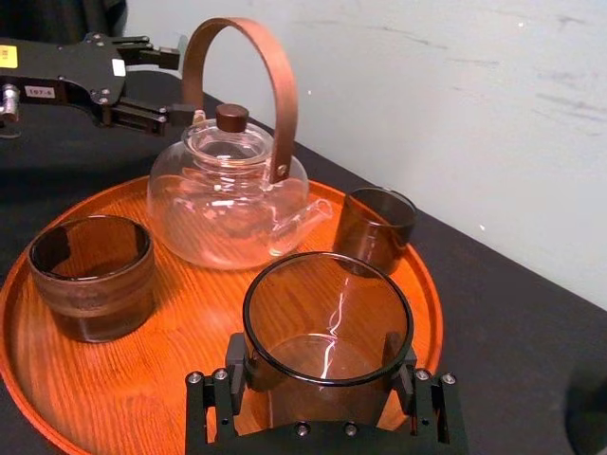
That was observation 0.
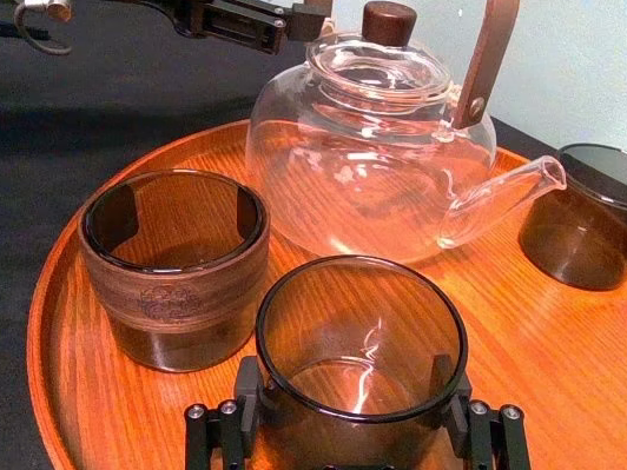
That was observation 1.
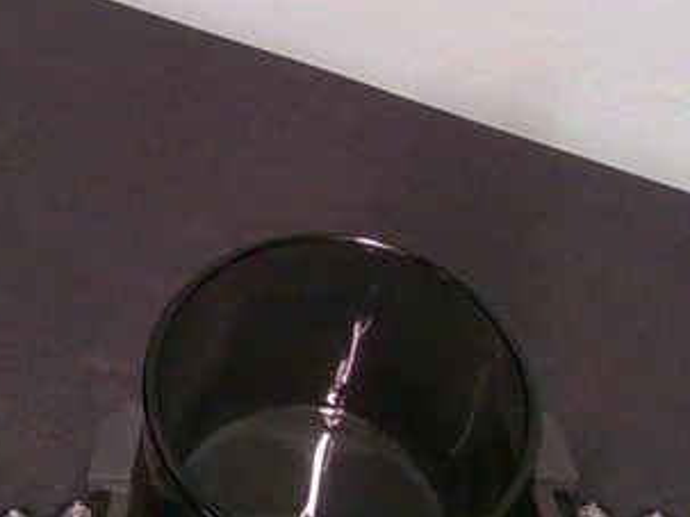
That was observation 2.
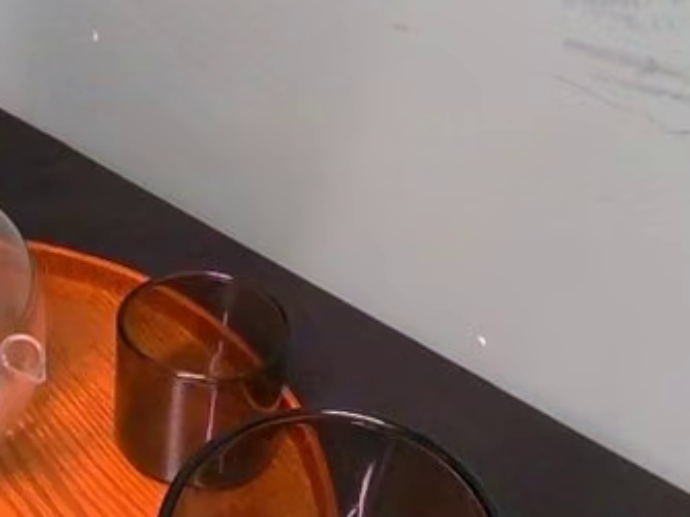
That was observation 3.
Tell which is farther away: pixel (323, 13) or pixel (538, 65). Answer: Pixel (323, 13).
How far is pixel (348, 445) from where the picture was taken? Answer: 7.2 inches.
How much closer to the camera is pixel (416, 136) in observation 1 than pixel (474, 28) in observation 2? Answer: 2.7 inches.
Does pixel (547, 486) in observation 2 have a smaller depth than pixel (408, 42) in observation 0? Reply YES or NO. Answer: YES.
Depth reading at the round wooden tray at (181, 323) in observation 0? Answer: 10.6 inches.
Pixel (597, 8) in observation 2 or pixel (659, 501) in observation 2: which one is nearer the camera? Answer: Pixel (659, 501) in observation 2.
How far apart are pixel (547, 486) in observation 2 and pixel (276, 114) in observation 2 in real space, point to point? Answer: 6.5 inches.
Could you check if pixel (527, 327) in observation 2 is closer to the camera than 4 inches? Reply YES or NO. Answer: NO.
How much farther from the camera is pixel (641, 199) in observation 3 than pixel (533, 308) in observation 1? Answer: 4.3 inches.
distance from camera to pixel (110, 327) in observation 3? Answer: 15.1 inches.
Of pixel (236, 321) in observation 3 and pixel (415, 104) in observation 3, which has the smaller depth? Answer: Pixel (236, 321) in observation 3.
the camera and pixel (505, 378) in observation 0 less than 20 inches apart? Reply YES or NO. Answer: YES.
